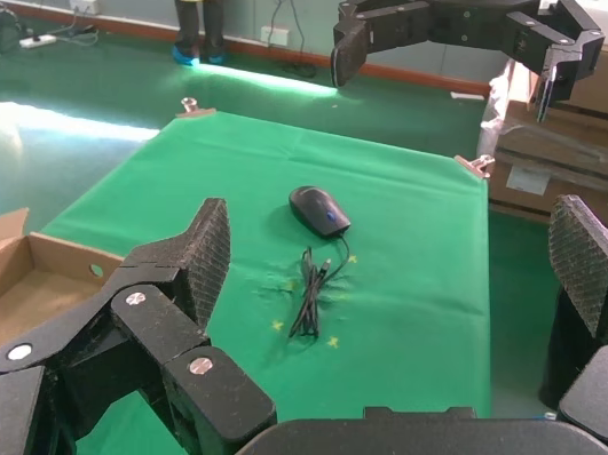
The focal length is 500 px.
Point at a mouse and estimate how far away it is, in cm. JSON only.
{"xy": [321, 210], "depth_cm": 72.5}
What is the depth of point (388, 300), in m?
0.614
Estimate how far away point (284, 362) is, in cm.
52.1
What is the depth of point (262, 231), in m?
0.702
